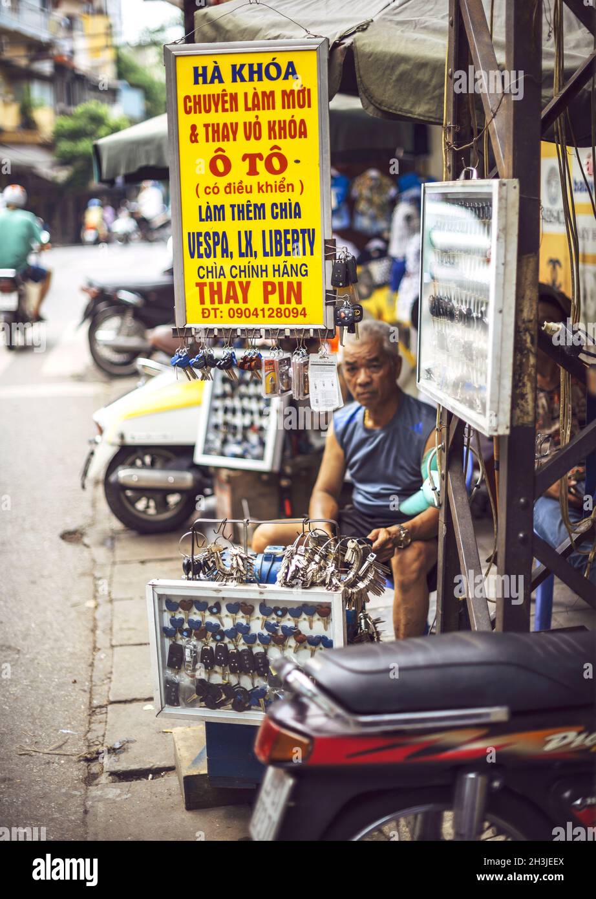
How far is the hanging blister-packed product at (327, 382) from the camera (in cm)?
333.4
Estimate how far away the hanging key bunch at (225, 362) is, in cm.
345.5
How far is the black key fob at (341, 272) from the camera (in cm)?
317.8
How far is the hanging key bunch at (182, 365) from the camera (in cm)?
342.6
